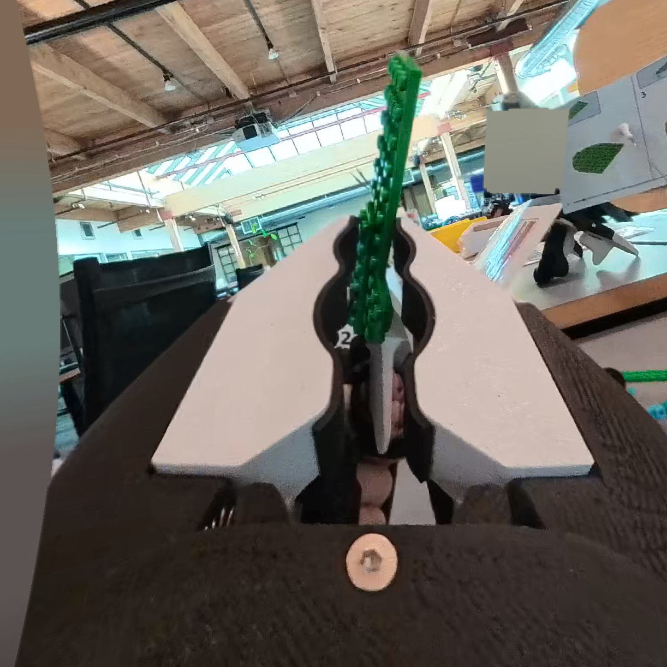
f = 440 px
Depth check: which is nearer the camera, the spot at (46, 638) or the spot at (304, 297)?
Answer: spot at (46, 638)
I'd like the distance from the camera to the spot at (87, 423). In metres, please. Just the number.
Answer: 0.987
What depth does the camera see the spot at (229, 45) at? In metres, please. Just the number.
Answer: 4.543
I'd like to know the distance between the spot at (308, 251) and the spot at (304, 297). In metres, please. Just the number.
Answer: 0.019
